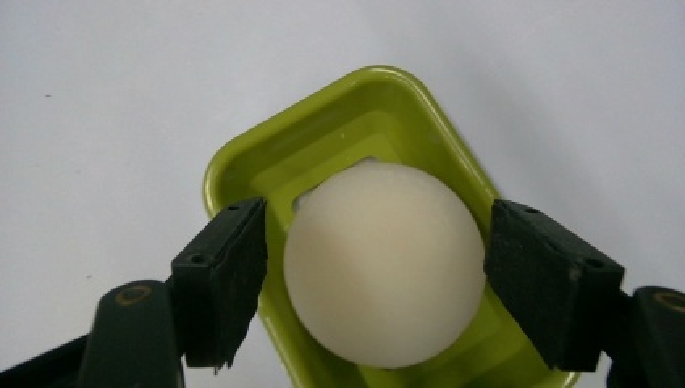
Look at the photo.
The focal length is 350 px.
What's the depth to the lime-green tray at pixel (x=340, y=122), in centimetres? Answer in JSON.
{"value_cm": 14.5}
Quick check: how far is the surface at (x=672, y=175) from the cream ball at pixel (x=380, y=264), in centimetres? Answer in JSON.
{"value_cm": 14.2}
For this image, determine the depth of the cream ball at pixel (x=380, y=264). I need it in centimetres. Answer in JSON.
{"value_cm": 11.1}
Which is further off, the surface at (x=270, y=84) or the surface at (x=613, y=324)? Answer in JSON.
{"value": "surface at (x=270, y=84)"}
Tell me: the surface at (x=466, y=257) or the surface at (x=672, y=175), which is nearer the camera? Answer in JSON.
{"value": "surface at (x=466, y=257)"}
Find the depth of the surface at (x=411, y=272). I need it in centimetres. Answer in JSON.
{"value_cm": 11.0}
Depth to the surface at (x=100, y=209), please. I need it in centimetres. Answer in JSON.
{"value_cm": 16.6}
